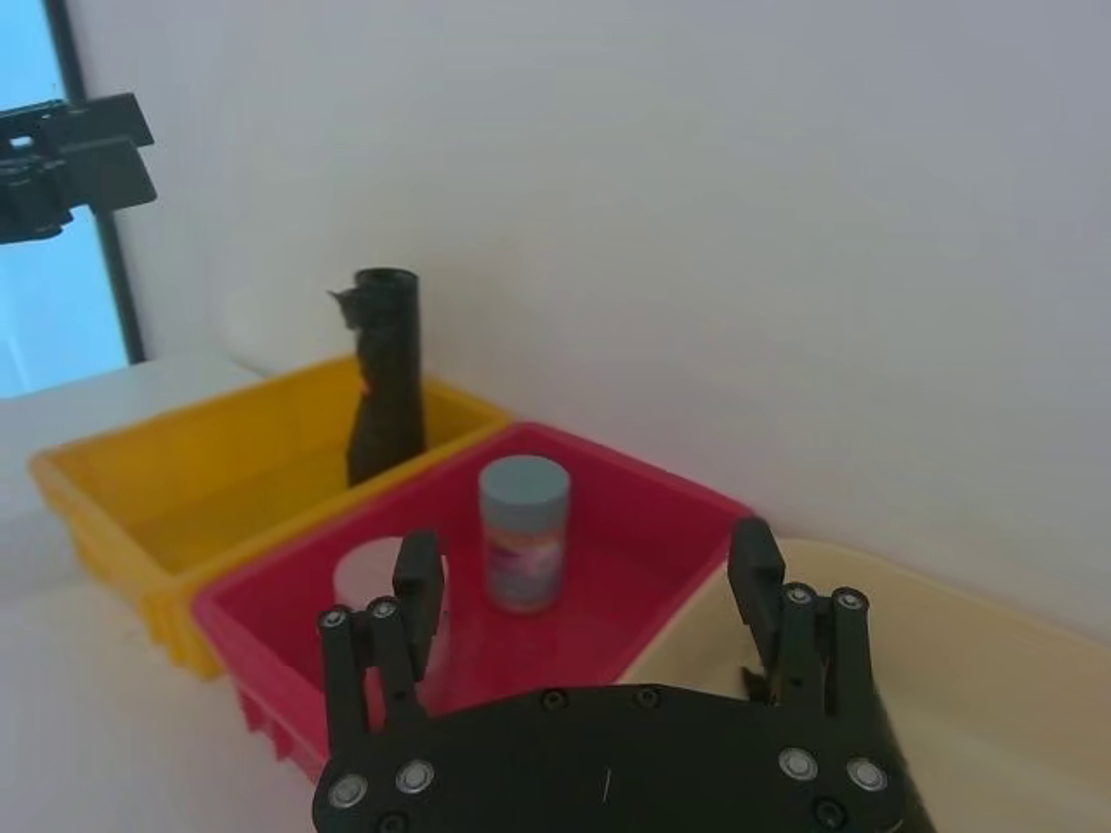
Prompt: Find the true width of the blue-lidded jar. Report lengths in mm. Format: JSON
Response: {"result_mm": 43}

Prompt: Please tell me how long the blue-lidded jar is. Report lengths in mm. Format: JSON
Response: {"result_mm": 88}

